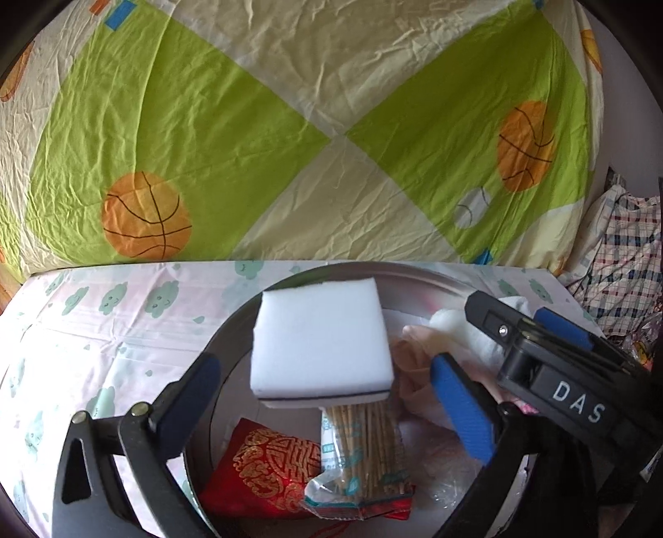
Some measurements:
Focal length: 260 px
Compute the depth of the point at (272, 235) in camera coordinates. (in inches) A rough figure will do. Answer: 13 in
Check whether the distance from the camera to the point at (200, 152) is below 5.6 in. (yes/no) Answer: No
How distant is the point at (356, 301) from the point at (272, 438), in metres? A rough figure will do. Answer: 0.09 m
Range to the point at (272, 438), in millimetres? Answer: 125 mm
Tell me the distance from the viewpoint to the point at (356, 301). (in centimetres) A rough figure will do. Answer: 12 cm
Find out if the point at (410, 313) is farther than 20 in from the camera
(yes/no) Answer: No
